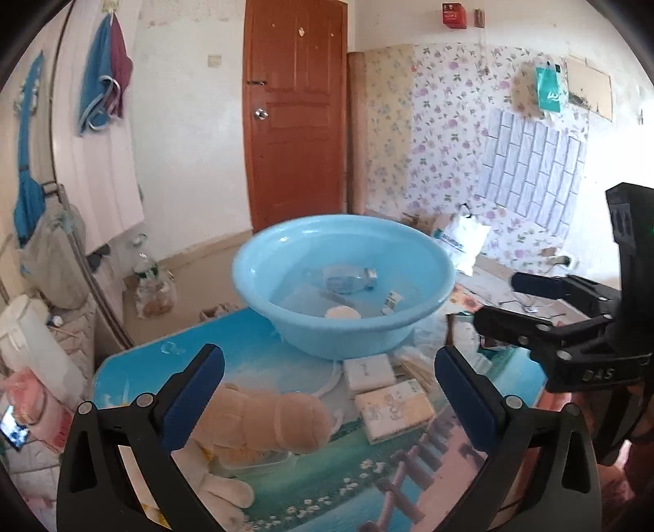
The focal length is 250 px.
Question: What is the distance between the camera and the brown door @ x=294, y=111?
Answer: 149.8 cm

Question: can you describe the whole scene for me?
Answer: it's a cluttered room with a light blue basin sitting on a colorful printed surface, next to a soft toy and some small boxes. behind it there's a reddish-brown door and a wall partly covered in floral paper, with cloths and bags hanging on the left. black gripper parts show along the bottom and right side.

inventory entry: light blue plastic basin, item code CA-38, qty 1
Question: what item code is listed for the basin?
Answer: the basin's item code is CA-38.

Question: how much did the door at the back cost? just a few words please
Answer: can't tell from the photo

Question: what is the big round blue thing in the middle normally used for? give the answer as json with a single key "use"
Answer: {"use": "holding water for washing things"}

